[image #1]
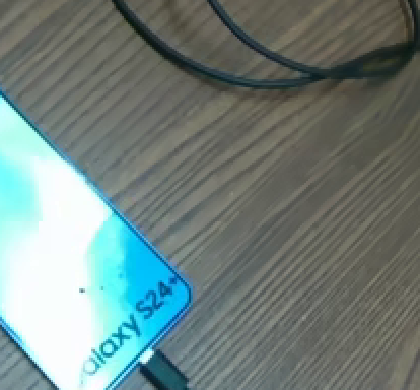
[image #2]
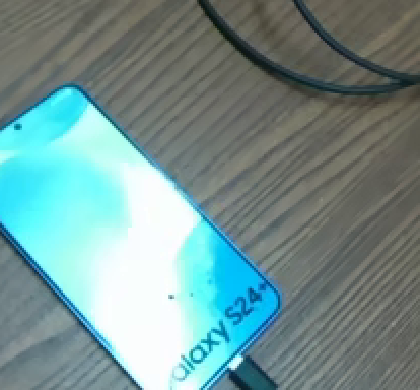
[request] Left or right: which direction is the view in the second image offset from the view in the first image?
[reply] left
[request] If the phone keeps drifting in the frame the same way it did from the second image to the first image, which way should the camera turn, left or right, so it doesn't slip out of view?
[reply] left
